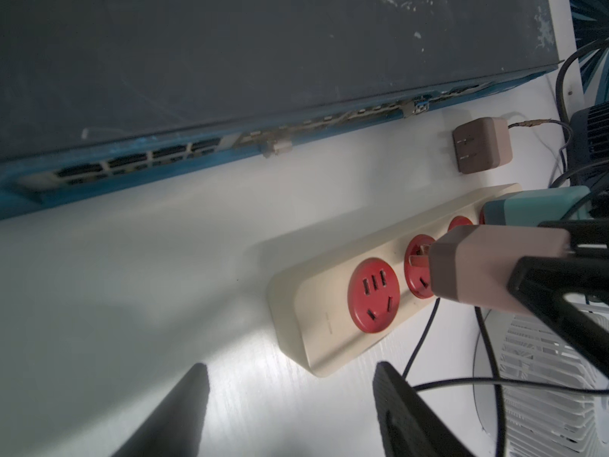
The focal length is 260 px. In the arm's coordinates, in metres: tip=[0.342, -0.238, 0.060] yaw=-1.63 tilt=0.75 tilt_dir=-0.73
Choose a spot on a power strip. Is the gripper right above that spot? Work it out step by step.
Power strip: pixel (312, 292)
Going straight down, the gripper lands at: (248, 338)
Gap right in the picture ≈ 0.021 m
Gap up in the picture ≈ 0.023 m
Picture right, in the arm's axes = (cos(yaw), sin(yaw)) = (cos(-1.63), sin(-1.63)) = (-0.059, -0.998)
Picture up, in the arm's axes = (-sin(yaw), cos(yaw)) = (0.998, -0.059)
Move = gap right · picture right + gap up · picture up = 0.021 · (-0.059, -0.998) + 0.023 · (0.998, -0.059) = (0.022, -0.022) m
Goal = tip + move = (0.342, -0.238) + (0.022, -0.022) = (0.364, -0.260) m
Distance to move = √(0.022² + (-0.022)²) = 0.031 m
Lined up (within 0.02 m)? 0.031 ≥ 0.02, so no
